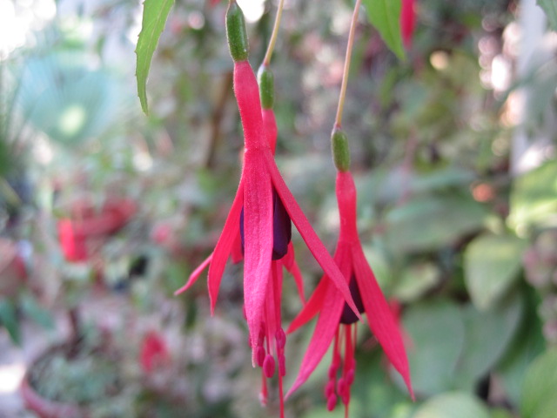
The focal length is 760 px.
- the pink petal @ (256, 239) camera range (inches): 4.3
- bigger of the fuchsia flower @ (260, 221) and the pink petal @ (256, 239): fuchsia flower
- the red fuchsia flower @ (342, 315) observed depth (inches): 4.8
